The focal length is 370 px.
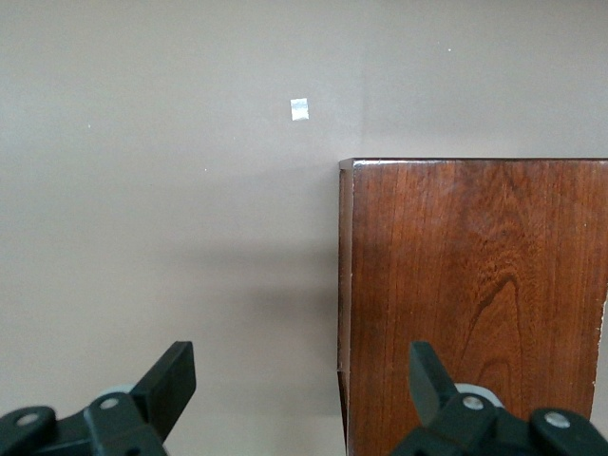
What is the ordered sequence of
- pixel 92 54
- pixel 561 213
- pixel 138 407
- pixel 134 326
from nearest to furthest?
pixel 138 407 < pixel 561 213 < pixel 92 54 < pixel 134 326

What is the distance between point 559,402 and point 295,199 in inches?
15.84

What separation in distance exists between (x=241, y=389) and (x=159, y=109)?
459 millimetres

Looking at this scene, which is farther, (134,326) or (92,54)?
(134,326)

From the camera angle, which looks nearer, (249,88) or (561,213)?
(561,213)

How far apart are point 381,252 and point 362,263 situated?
0.070 feet

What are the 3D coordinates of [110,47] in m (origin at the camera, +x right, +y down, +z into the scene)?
(-0.281, -0.265, 0.523)

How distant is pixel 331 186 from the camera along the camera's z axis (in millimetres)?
552

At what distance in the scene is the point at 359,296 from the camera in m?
0.364

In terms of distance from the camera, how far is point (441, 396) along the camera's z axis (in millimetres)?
112

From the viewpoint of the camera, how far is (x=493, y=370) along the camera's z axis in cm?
37.9

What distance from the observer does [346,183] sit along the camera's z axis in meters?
0.439

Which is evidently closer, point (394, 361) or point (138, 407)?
point (138, 407)

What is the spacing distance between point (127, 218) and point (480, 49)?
22.64 inches

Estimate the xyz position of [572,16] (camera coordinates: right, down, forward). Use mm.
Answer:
(370, -300, 510)

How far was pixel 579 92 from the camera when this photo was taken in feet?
1.727

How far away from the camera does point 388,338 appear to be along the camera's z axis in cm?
37.1

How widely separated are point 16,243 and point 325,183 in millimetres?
491

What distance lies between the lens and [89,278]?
57.9cm

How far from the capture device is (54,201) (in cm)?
55.9

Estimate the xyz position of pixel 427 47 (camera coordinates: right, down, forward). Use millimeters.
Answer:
(171, -262, 520)

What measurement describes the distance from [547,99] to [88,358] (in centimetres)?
81.8

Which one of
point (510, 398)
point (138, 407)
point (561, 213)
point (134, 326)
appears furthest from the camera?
point (134, 326)
